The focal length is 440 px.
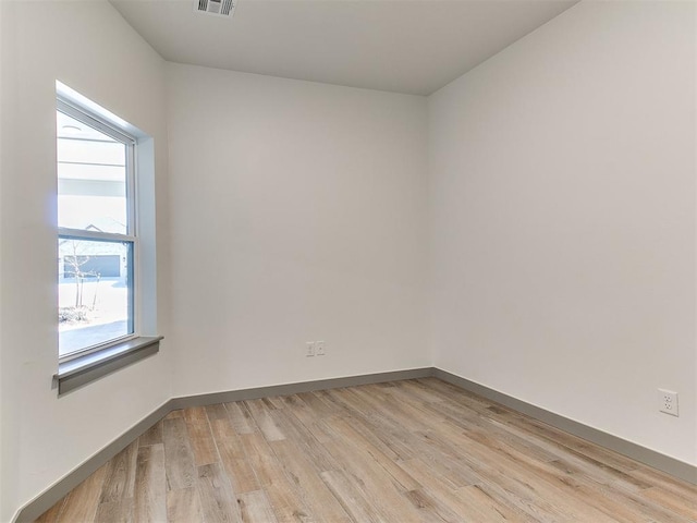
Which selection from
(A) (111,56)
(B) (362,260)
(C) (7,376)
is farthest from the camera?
(B) (362,260)

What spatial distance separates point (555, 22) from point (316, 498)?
10.3 ft

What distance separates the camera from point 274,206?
3.72 metres

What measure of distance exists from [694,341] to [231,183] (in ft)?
10.4

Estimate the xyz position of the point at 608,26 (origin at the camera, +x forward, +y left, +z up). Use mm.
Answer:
(2539, -1482, 1340)

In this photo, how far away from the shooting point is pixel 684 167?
2193mm

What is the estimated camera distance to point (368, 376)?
4.02m

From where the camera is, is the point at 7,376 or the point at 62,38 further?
the point at 62,38

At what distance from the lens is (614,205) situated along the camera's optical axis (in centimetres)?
253

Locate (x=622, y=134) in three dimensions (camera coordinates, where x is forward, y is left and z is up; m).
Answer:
(2.49, -1.53, 0.71)

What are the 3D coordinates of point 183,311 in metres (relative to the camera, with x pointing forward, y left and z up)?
(3.44, 1.28, -0.38)

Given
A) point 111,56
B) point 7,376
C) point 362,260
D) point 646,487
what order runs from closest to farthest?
point 7,376 < point 646,487 < point 111,56 < point 362,260

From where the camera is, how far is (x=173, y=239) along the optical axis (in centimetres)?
342

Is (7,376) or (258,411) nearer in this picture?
(7,376)

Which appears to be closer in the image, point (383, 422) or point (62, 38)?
point (62, 38)

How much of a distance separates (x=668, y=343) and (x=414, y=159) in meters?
2.59

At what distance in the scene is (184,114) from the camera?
3461mm

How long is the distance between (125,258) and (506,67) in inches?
120

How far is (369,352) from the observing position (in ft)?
13.3

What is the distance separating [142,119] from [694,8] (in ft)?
10.4

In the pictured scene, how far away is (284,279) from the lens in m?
3.75

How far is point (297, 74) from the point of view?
3.67 m

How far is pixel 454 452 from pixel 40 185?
252 cm
